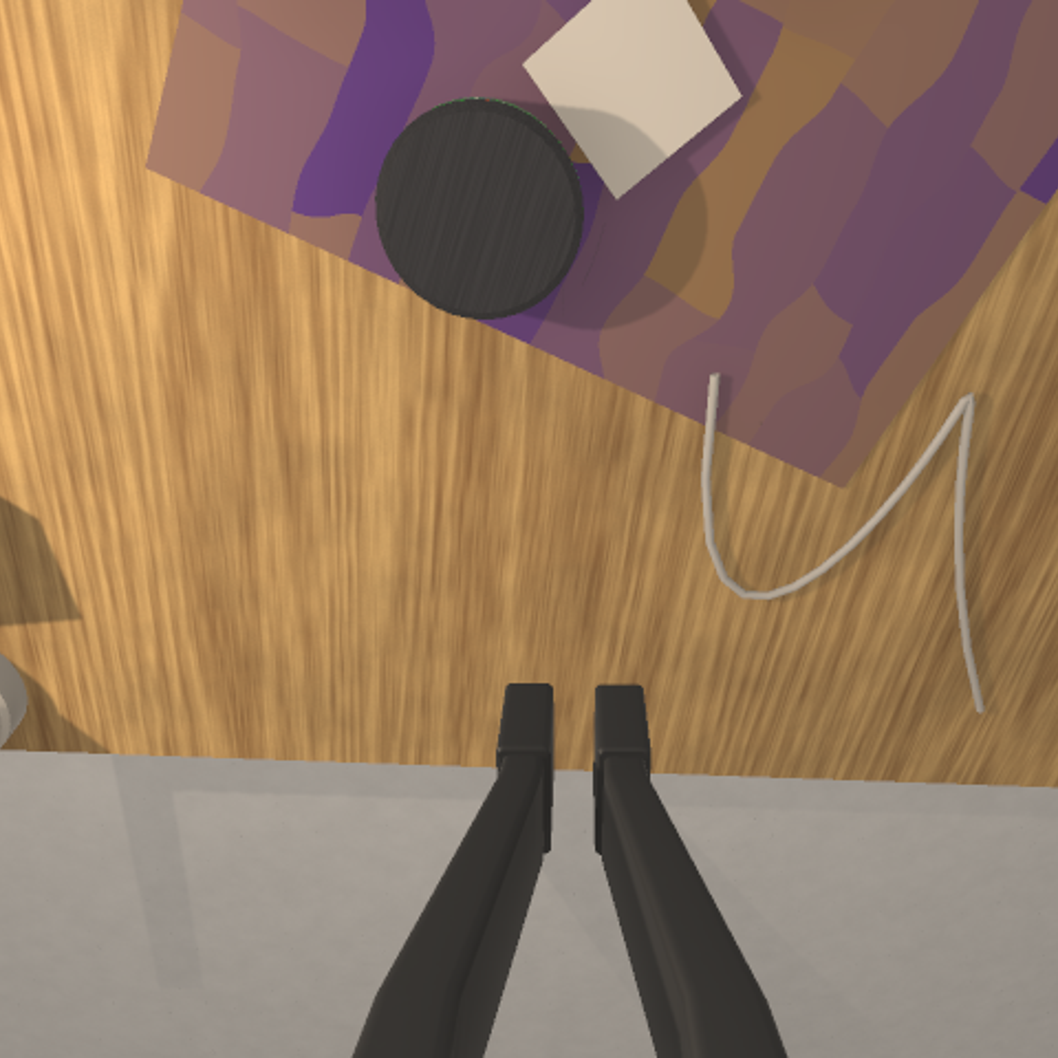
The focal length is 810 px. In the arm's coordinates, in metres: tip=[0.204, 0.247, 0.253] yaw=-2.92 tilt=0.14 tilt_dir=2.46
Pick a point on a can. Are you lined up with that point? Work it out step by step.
Can: at (479, 208)
Going straight down, the gripper lands at: (532, 342)
Gap right in the image ≈ -0.021 m
Gap up in the image ≈ 0.065 m
Image right, in the arm's axes = (cos(yaw), sin(yaw)) = (cos(-2.92), sin(-2.92)) = (-0.976, -0.220)
Image up, in the arm's axes = (-sin(yaw), cos(yaw)) = (0.220, -0.976)
Move = gap right × image right + gap up × image up = -0.021 × (-0.976, -0.220) + 0.065 × (0.220, -0.976) = (0.035, -0.059) m
Goal = tip + move = (0.204, 0.247) + (0.035, -0.059) = (0.239, 0.188) m
Distance to move = √(0.035² + (-0.059)²) = 0.069 m
Lined up (within 0.02 m)? 0.069 ≥ 0.02, so no
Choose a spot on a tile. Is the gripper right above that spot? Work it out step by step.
Tile: at (631, 84)
Going straight down, the gripper lands at: (532, 342)
Gap right in the image ≈ 0.043 m
Gap up in the image ≈ 0.109 m
Image right, in the arm's axes = (cos(yaw), sin(yaw)) = (cos(-2.92), sin(-2.92)) = (-0.976, -0.220)
Image up, in the arm's axes = (-sin(yaw), cos(yaw)) = (0.220, -0.976)
Move = gap right × image right + gap up × image up = 0.043 × (-0.976, -0.220) + 0.109 × (0.220, -0.976) = (-0.018, -0.116) m
Goal = tip + move = (0.204, 0.247) + (-0.018, -0.116) = (0.186, 0.131) m
Distance to move = √((-0.018)² + (-0.116)²) = 0.117 m
Lined up (within 0.02 m)? 0.117 ≥ 0.02, so no
